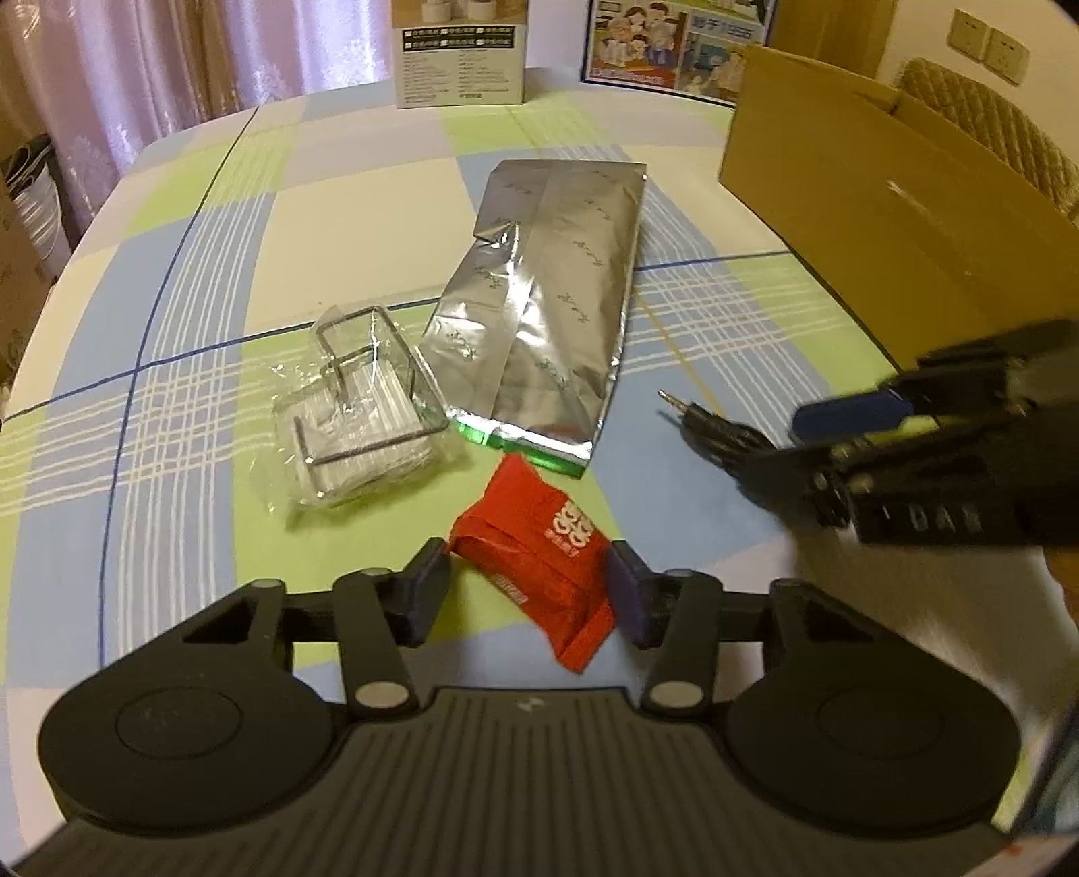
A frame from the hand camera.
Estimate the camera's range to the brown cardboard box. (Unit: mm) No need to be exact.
Maybe 221 millimeters.
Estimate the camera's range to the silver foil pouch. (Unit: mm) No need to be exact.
Maybe 202 millimeters.
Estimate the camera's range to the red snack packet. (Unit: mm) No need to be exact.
Maybe 144 millimeters.
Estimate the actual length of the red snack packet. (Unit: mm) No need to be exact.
It's about 60 millimeters long.
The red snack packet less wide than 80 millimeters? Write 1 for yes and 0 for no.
1
